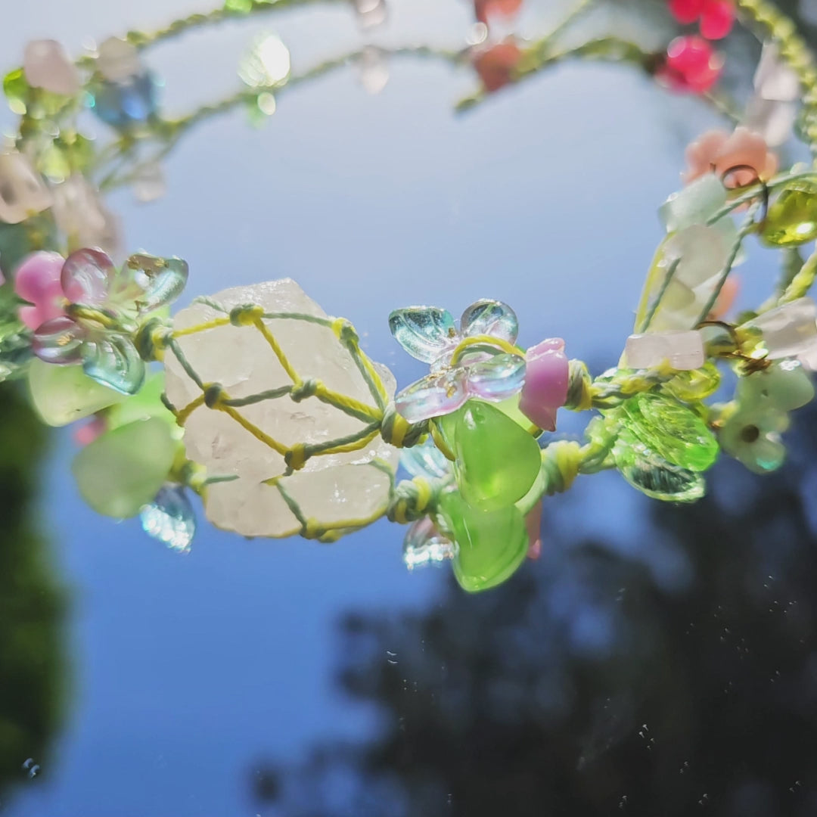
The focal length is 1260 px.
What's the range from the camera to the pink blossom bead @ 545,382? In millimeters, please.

119mm.

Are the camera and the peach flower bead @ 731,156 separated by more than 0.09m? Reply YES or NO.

YES.

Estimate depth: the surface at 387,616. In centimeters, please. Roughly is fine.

17cm.

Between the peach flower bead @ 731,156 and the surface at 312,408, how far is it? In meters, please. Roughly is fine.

0.06m.

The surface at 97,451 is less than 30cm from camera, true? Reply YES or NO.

YES.

